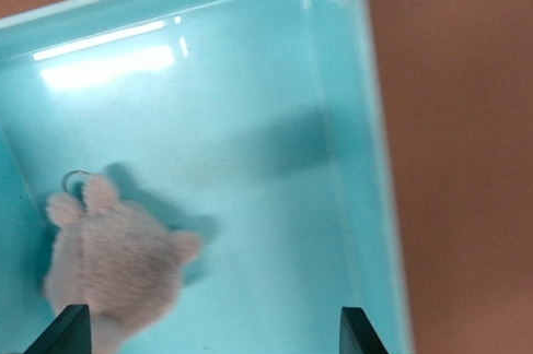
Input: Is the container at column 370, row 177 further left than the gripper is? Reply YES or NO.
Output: NO
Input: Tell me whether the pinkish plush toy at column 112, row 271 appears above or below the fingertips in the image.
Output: above
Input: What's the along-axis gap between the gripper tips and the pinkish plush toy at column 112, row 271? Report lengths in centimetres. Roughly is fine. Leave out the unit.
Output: 9
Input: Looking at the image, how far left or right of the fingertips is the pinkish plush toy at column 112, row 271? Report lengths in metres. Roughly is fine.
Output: 0.07 to the left
